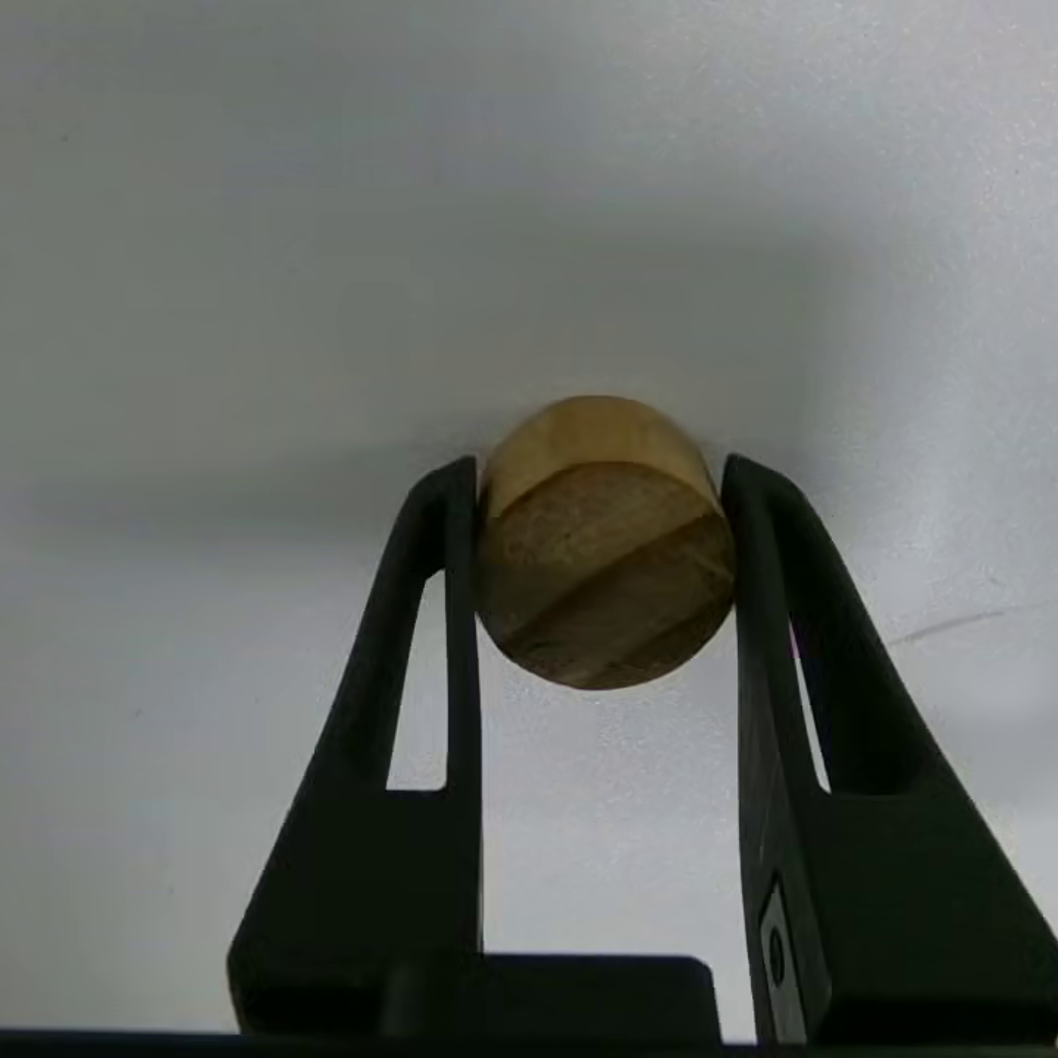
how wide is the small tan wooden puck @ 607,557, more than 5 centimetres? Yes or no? No.
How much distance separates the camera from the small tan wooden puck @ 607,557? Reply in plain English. Seen from the camera, the small tan wooden puck @ 607,557 lies at a depth of 10.9 centimetres.
